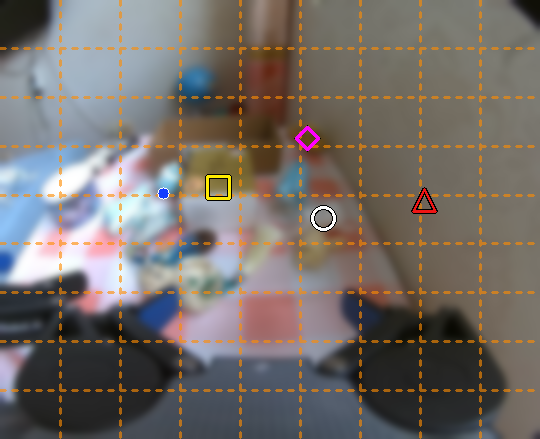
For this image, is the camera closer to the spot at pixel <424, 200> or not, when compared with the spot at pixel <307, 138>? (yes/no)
Yes.

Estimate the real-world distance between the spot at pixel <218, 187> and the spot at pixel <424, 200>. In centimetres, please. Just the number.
24.7

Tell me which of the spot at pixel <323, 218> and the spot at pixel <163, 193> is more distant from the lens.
spot at pixel <163, 193>

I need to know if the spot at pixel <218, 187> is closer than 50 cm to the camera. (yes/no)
Yes.

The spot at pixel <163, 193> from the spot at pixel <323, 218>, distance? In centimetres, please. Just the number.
24.3

